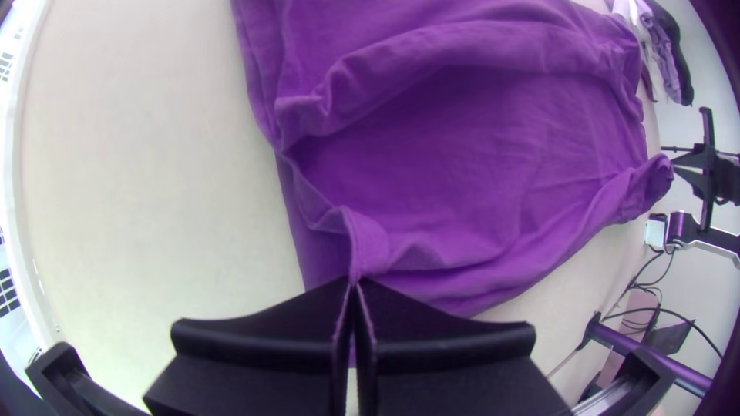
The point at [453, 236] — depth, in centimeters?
approximately 15.2 cm
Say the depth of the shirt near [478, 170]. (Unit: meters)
approximately 0.154 m
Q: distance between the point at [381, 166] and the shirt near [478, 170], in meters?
approximately 0.065 m
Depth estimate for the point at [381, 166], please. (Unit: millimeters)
approximately 143 mm
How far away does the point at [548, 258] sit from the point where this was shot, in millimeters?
approximately 158 mm
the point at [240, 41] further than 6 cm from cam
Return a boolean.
true
